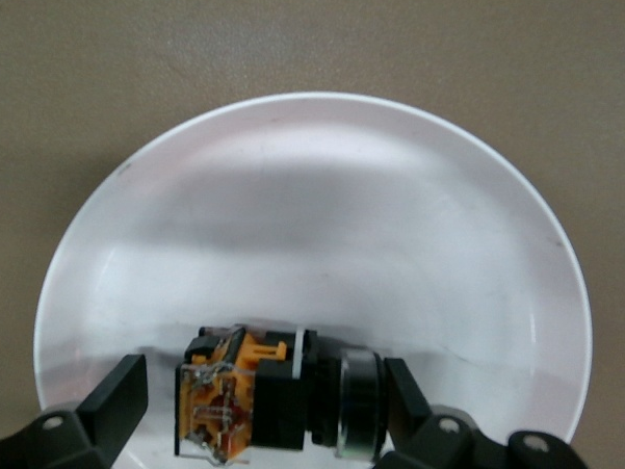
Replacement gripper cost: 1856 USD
How should I move, left or right, to get my gripper in line with the white plate near (313, 178)? Reply in plain English.

For the white plate near (313, 178), it's right.

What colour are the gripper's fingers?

The gripper's fingers are black.

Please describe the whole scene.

A round white plate sits on a plain tan surface. Near its lower edge is a black and orange mechanical-looking part with some clear plastic and a silvery ring at one end. Black gripper fingers reach in from the bottom on both sides of the part.

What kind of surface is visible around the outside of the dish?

It is a plain, brownish-tan surface.

Up or down relative to the camera picture to get the arm pointing at the white plate near (313, 178)? Reply in plain English.

Up from the camera's view.

How far would the fingers have to move in a straight line to touch the spot near (272, 400)? Round it. Reply in plain English.

About 4 cm.

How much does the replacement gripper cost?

1856 USD

